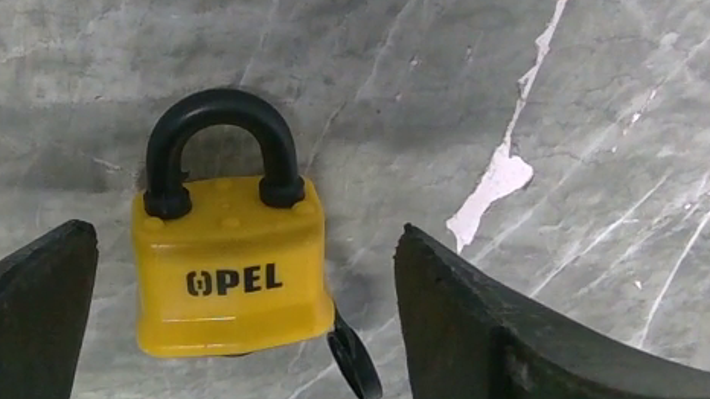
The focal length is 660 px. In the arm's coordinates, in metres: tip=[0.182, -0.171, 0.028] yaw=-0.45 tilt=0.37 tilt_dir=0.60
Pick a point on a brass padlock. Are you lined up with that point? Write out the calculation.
Brass padlock: at (230, 233)
Going straight down, the gripper lands at: (244, 235)
Offset right in the picture ≈ -0.003 m
Offset up in the picture ≈ 0.002 m
Picture right, in the arm's axes = (cos(yaw), sin(yaw)) = (cos(-0.45), sin(-0.45)) = (0.900, -0.435)
Picture up, in the arm's axes = (-sin(yaw), cos(yaw)) = (0.435, 0.900)
Move = offset right · picture right + offset up · picture up = -0.003 · (0.900, -0.435) + 0.002 · (0.435, 0.900) = (-0.002, 0.003) m
Goal = tip + move = (0.182, -0.171) + (-0.002, 0.003) = (0.180, -0.168) m
Distance to move = √((-0.002)² + 0.003²) = 0.004 m
Lined up (within 0.02 m)? 0.004 < 0.02, so yes
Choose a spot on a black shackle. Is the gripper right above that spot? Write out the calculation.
Black shackle: at (221, 107)
Going straight down, the gripper lands at: (244, 235)
Offset right in the picture ≈ -0.003 m
Offset up in the picture ≈ 0.029 m
Picture right, in the arm's axes = (cos(yaw), sin(yaw)) = (cos(-0.45), sin(-0.45)) = (0.900, -0.435)
Picture up, in the arm's axes = (-sin(yaw), cos(yaw)) = (0.435, 0.900)
Move = offset right · picture right + offset up · picture up = -0.003 · (0.900, -0.435) + 0.029 · (0.435, 0.900) = (0.010, 0.027) m
Goal = tip + move = (0.182, -0.171) + (0.010, 0.027) = (0.192, -0.144) m
Distance to move = √(0.010² + 0.027²) = 0.029 m
Lined up (within 0.02 m)? 0.029 ≥ 0.02, so no
